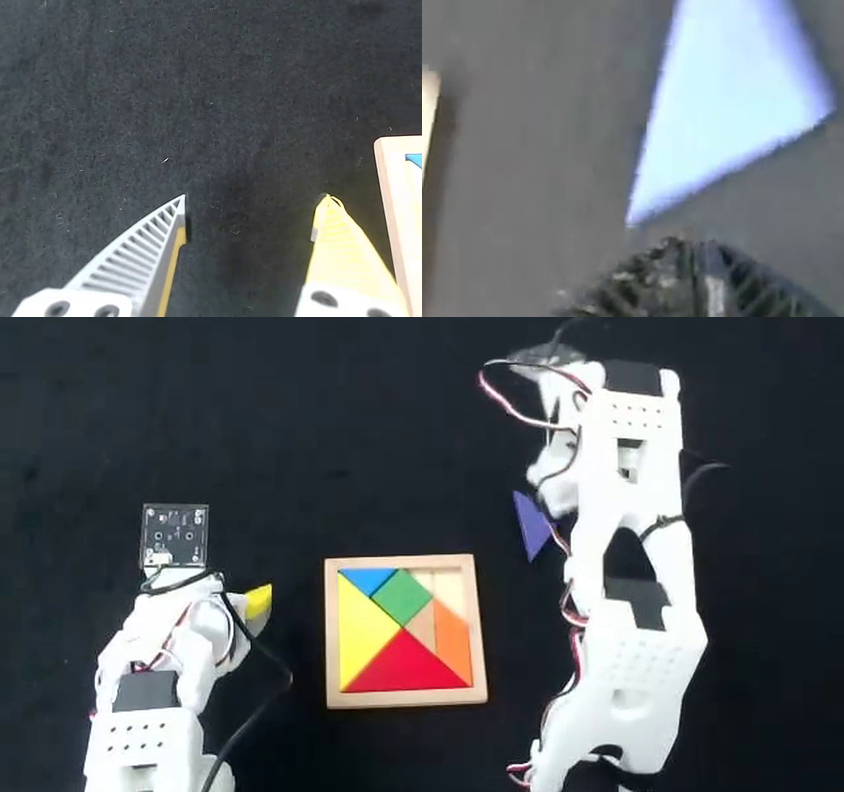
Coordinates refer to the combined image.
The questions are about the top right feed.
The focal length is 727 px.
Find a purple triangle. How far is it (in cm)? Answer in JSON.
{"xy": [732, 60], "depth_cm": 14.9}
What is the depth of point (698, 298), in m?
0.123
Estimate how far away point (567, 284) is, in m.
0.177
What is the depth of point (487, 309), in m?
0.182
